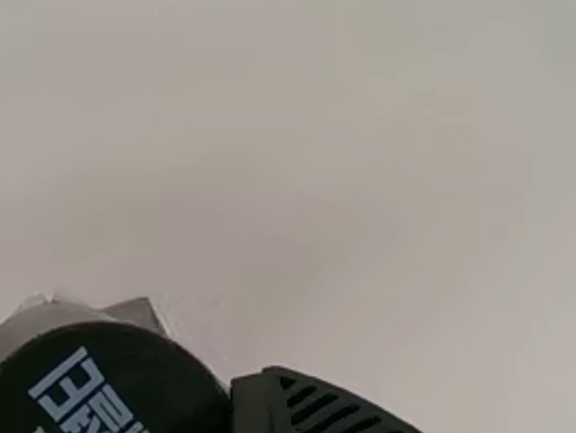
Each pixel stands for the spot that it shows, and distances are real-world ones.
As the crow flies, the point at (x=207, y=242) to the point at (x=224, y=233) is 10 mm.
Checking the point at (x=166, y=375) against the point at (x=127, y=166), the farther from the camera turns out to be the point at (x=127, y=166).
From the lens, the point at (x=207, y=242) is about 372 mm away.
